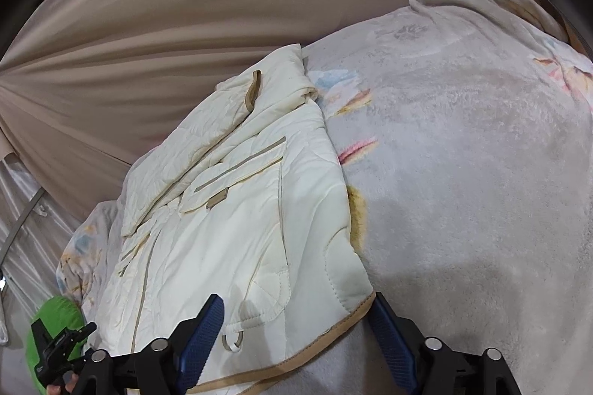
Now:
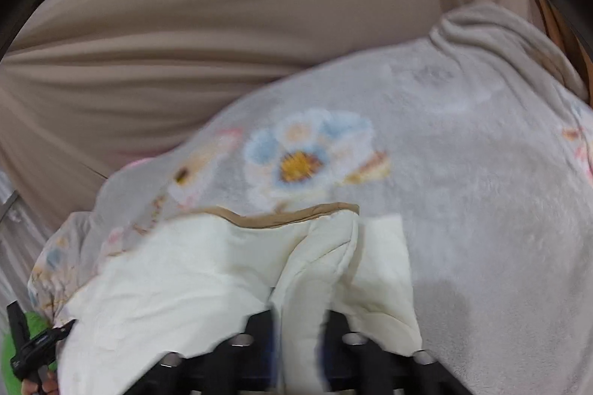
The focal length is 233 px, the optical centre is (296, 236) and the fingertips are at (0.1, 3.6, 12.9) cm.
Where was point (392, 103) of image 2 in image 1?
[374, 57]
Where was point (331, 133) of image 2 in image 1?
[325, 85]
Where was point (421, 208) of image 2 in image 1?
[396, 117]
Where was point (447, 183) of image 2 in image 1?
[419, 98]
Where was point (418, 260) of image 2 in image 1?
[395, 147]
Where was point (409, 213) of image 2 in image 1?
[386, 121]
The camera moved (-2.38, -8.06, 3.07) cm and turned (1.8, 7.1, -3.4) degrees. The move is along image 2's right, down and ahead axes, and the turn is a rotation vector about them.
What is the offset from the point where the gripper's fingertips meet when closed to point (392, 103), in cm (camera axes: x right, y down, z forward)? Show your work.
Same point in image 1: (374, 57)
Lens distortion: too large to triangulate
Depth by eye ≈ 24.0 cm
Right of the camera ≈ 12.1 cm
Down from the camera ≈ -16.8 cm
From the fingertips = (right, down, depth) − fingertips = (12.1, -16.8, 24.0) − (0.1, 3.6, 12.9) = (12.0, -20.4, 11.1) cm
Between the fingers? no
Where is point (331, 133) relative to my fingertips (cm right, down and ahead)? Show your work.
Same point in image 1: (325, 85)
Lens distortion: too large to triangulate
Depth by eye ≈ 25.9 cm
Right of the camera ≈ 4.3 cm
Down from the camera ≈ -12.5 cm
From the fingertips = (right, down, depth) − fingertips = (4.3, -12.5, 25.9) − (0.1, 3.6, 12.9) = (4.2, -16.1, 13.0) cm
Between the fingers? no
